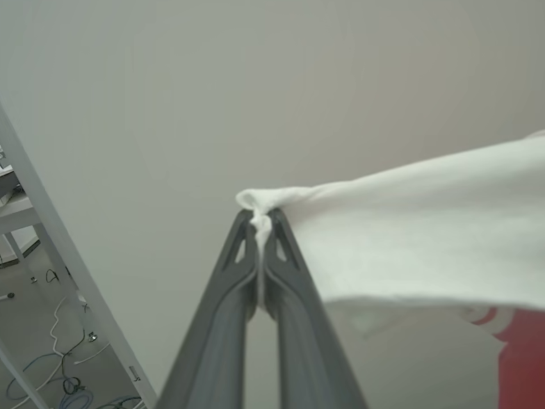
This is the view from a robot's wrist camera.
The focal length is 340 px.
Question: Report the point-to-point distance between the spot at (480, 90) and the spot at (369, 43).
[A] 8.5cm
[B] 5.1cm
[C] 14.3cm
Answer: [C]

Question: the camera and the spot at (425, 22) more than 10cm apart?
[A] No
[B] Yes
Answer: [B]

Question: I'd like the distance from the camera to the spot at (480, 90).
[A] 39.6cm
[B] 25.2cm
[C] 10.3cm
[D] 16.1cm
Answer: [A]

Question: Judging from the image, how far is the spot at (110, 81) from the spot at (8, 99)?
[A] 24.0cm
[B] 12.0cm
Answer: [B]

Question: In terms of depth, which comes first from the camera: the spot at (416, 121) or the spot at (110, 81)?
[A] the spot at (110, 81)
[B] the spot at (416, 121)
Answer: [A]

